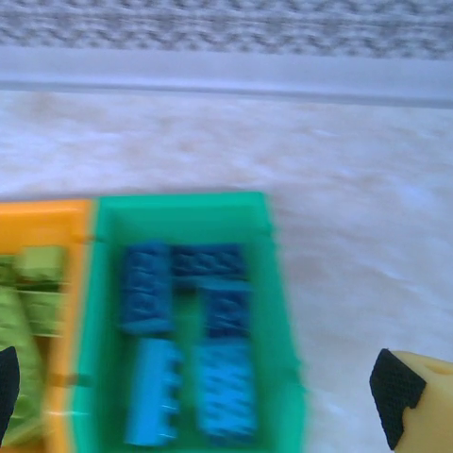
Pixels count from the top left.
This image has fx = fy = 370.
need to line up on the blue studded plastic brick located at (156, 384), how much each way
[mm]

left by 22 mm, down by 117 mm

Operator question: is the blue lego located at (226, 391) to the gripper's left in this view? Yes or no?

no

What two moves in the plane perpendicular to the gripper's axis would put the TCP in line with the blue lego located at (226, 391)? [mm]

right by 22 mm, down by 114 mm

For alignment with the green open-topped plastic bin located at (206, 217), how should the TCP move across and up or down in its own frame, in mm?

right by 11 mm, down by 34 mm

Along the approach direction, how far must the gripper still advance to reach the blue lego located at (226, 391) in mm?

92 mm

